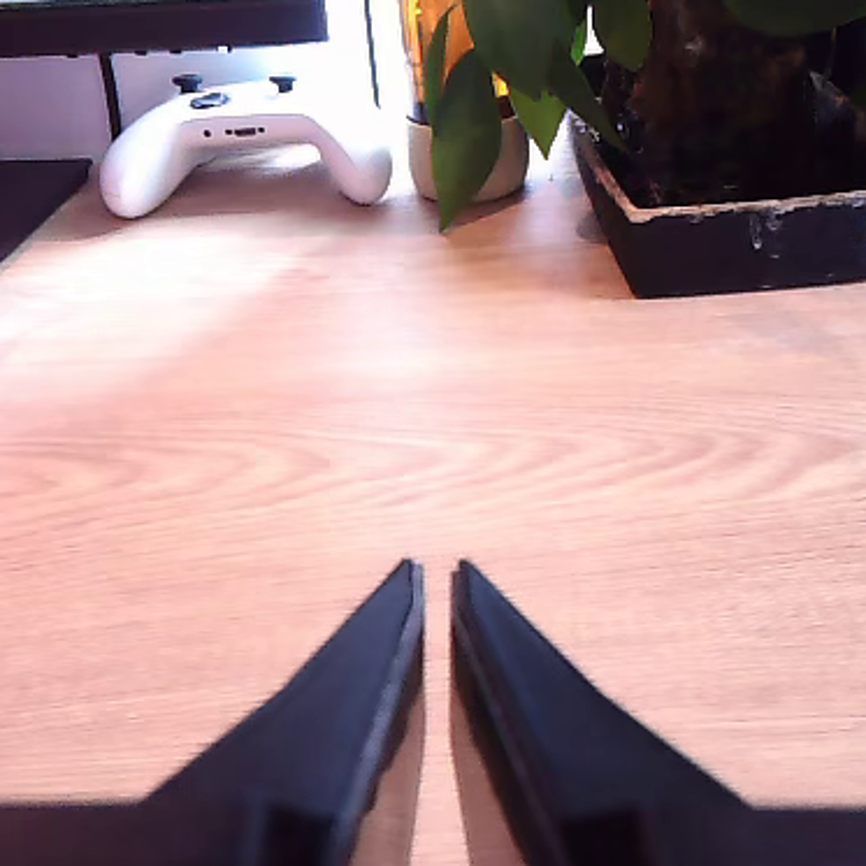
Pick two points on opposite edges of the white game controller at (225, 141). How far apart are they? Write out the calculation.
True span ~ 14.5 cm
Opposite edges: (110, 149), (383, 132)
Span in the image = sqrt((383 - 110)**2 + (149 - 132)**2) = 274 px
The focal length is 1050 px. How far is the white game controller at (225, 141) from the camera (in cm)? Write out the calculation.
Distance from the camera = focal length * true span / span in the image = 1050 * 14.5 / 274 = 55.6 cm
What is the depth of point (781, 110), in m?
0.478
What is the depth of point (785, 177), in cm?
49.0
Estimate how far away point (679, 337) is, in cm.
42.0
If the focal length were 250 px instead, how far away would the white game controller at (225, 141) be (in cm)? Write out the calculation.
Distance from the camera = focal length * true span / span in the image = 250 * 14.5 / 274 = 13.2 cm
